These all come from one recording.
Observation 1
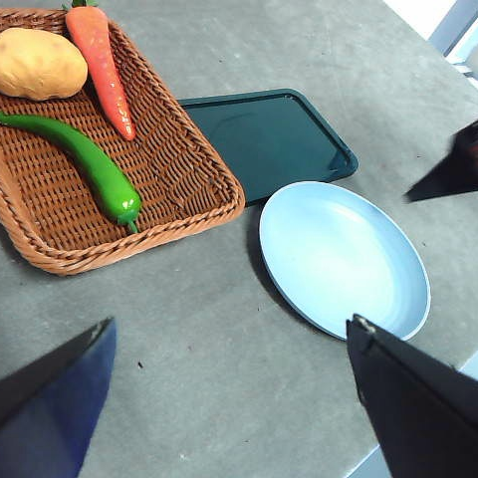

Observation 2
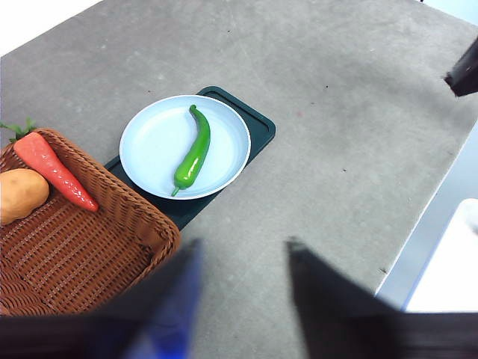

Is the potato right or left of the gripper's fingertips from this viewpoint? left
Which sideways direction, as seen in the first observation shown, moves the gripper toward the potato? left
